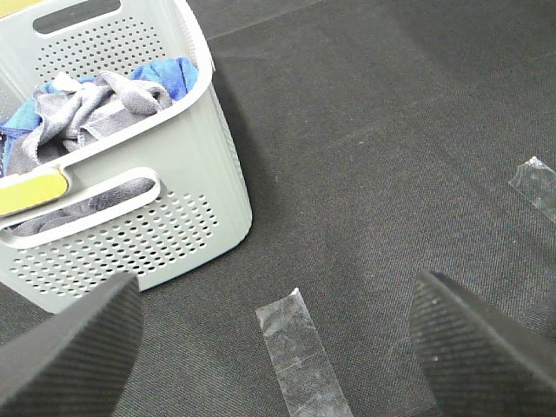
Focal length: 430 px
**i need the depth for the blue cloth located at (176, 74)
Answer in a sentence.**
The camera is separated from the blue cloth located at (176, 74) by 516mm.

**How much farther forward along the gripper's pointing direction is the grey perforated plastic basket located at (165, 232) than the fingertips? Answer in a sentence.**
The forward distance from the fingertips along the approach axis to the grey perforated plastic basket located at (165, 232) is 237mm.

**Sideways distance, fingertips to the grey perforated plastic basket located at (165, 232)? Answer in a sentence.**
Relative to the jaws, the side-to-side position of the grey perforated plastic basket located at (165, 232) is 93mm to the left.

